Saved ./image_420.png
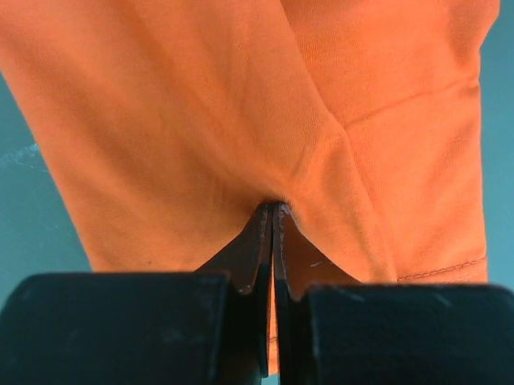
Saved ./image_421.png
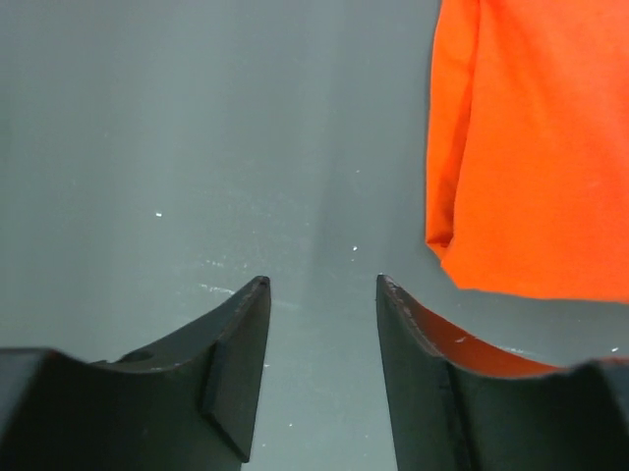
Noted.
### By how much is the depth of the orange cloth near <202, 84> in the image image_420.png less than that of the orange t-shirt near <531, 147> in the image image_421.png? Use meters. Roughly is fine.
0.06

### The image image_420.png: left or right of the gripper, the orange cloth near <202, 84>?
left

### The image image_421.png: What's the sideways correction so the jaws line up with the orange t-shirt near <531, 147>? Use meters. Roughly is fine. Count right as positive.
+0.10

